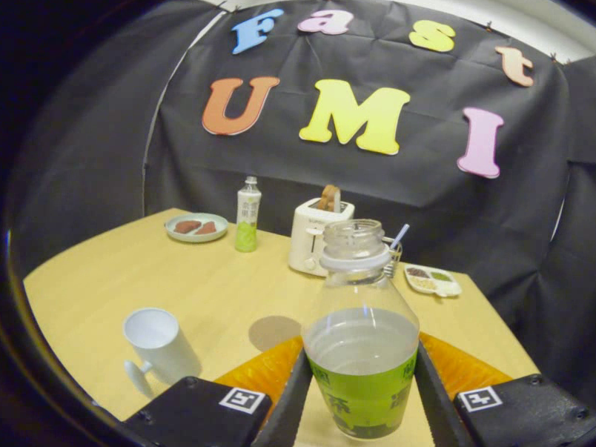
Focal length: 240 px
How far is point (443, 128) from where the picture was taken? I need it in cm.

Somewhere near 64.1cm.

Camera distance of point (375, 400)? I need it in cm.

Maybe 8.1cm.

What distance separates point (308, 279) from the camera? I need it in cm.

The depth is 55.3cm.

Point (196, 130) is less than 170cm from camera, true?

Yes

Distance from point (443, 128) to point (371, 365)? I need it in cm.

The distance is about 84.5cm.

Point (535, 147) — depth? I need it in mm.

Point (535, 147) sits about 511mm away.

